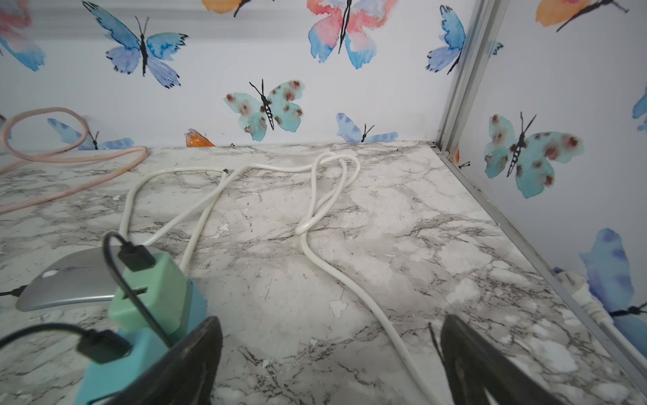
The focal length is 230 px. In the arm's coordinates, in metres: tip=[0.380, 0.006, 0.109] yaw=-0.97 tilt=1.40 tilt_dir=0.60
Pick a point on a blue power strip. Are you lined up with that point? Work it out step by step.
Blue power strip: pixel (109, 377)
Going straight down, the gripper lands: below the picture
Gap right in the picture ~ -0.101 m
Gap up in the picture ~ -0.009 m, after correcting for the viewing angle (in raw pixels, the point is above the landing spot)
Picture right, in the arm's axes = (cos(yaw), sin(yaw)) = (cos(-0.97), sin(-0.97)) = (0.565, -0.825)
Picture up, in the arm's axes = (-sin(yaw), cos(yaw)) = (0.825, 0.565)
Move = gap right * picture right + gap up * picture up = -0.101 * (0.565, -0.825) + (-0.009) * (0.825, 0.565) = (-0.064, 0.078) m
Goal = tip + move = (0.380, 0.006) + (-0.064, 0.078) = (0.316, 0.084) m
Length of the move = sqrt((-0.064)**2 + 0.078**2) = 0.101 m
Lined up (within 0.02 m)? 0.101 >= 0.02, so no
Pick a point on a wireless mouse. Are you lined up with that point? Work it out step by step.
Wireless mouse: pixel (77, 281)
Going straight down, the gripper lands: below the picture
Gap right in the picture ~ -0.218 m
Gap up in the picture ~ 0.072 m
Picture right, in the arm's axes = (cos(yaw), sin(yaw)) = (cos(-0.97), sin(-0.97)) = (0.565, -0.825)
Picture up, in the arm's axes = (-sin(yaw), cos(yaw)) = (0.825, 0.565)
Move = gap right * picture right + gap up * picture up = -0.218 * (0.565, -0.825) + 0.072 * (0.825, 0.565) = (-0.064, 0.221) m
Goal = tip + move = (0.380, 0.006) + (-0.064, 0.221) = (0.316, 0.227) m
Length of the move = sqrt((-0.064)**2 + 0.221**2) = 0.230 m
Lined up (within 0.02 m)? 0.230 >= 0.02, so no
